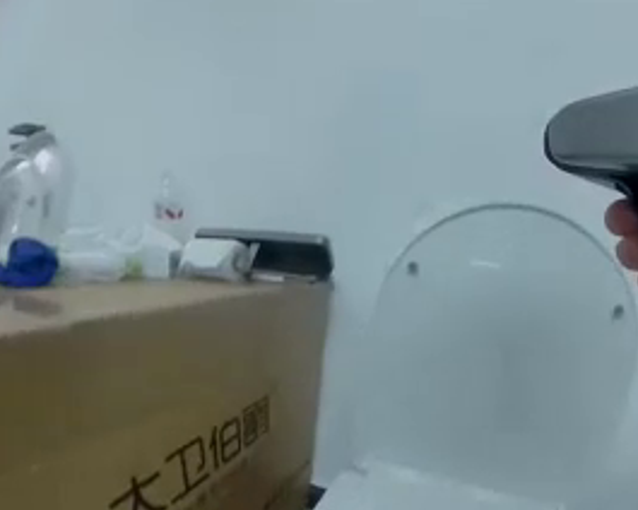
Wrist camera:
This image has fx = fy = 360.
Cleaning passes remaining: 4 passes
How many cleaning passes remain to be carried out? There are 4 passes remaining.
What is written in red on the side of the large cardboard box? The writing is dark, not red.
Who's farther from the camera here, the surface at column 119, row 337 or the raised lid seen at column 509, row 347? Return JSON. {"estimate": "raised lid seen at column 509, row 347"}
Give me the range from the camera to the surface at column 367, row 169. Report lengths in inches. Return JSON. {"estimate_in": 31.5}
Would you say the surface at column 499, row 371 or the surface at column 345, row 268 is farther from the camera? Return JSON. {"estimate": "surface at column 345, row 268"}
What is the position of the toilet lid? Raised, leaning back.
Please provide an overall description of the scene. The view shows a white toilet beside a large brown cardboard box, in front of a pale wall. Several items rest on top of the box, including clear plastic bottles, a blue object and some white items. A dark grey device and part of a hand appear at the right edge.
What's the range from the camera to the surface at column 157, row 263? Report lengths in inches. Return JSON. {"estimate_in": 25.7}
